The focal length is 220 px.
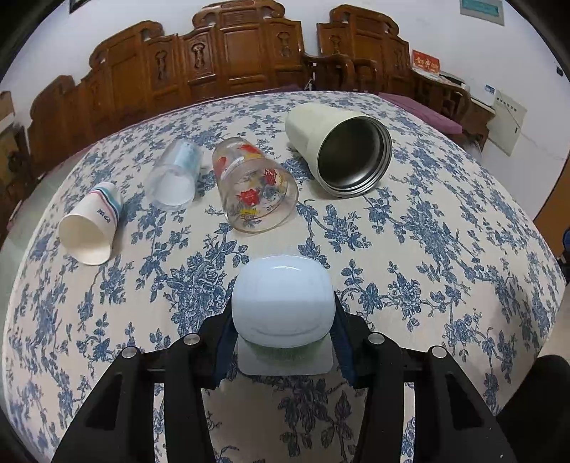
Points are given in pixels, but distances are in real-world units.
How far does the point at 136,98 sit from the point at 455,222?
1.48m

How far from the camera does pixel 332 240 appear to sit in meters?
0.19

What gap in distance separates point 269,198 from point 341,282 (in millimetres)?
106

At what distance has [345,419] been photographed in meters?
0.10

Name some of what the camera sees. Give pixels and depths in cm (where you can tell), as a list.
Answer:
- clear plastic cup [174,176]
- small green cup [283,303]: 9.2 cm
- white paper cup [91,228]
- cream steel-lined tumbler [342,149]: 22.3 cm
- flowered glass [254,187]

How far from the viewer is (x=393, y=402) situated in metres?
0.04

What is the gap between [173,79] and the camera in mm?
858

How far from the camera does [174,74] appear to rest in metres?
0.84

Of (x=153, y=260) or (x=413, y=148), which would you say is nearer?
(x=153, y=260)

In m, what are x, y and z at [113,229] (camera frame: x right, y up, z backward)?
(-0.187, 0.014, -0.185)

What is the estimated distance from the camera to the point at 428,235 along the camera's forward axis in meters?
0.19

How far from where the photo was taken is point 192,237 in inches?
7.86

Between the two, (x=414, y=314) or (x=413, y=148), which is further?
(x=413, y=148)

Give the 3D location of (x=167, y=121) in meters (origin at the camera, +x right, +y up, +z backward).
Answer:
(-0.312, 0.321, -0.457)

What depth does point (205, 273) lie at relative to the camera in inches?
6.84

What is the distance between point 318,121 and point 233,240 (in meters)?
0.14

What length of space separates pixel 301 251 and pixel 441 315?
0.442ft

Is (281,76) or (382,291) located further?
(281,76)
